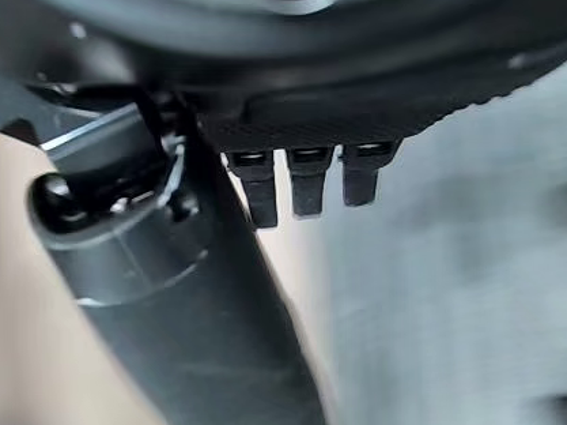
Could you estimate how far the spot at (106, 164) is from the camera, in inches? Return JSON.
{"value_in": 2.3}
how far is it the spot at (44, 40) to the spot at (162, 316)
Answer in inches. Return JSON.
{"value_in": 1.6}
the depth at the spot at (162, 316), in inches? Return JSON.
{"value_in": 2.5}
